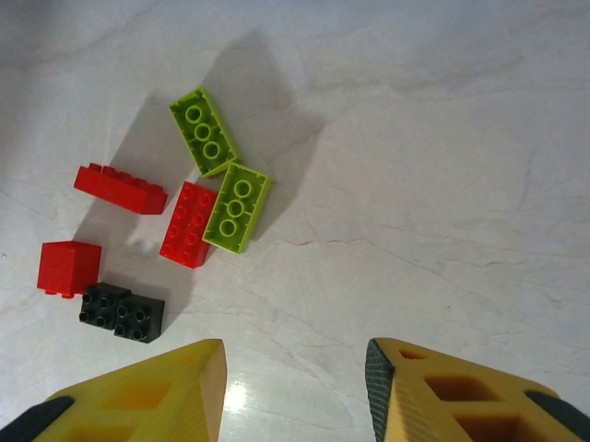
What left-right and up-down translation of the end effector aligns it with the lime green lego at (204, 129), leaving depth alone, in millimetres?
71 mm to the left and 12 mm up.
For the next grasp on the red lego at (127, 192), shift left or shift right?
Left.
gripper pushed 80 mm where it points... still short of the red lego at (127, 192)?
Yes.
With 100 mm more along my pointing direction, would I still be short of the lime green lego at (204, 129)?
Yes.
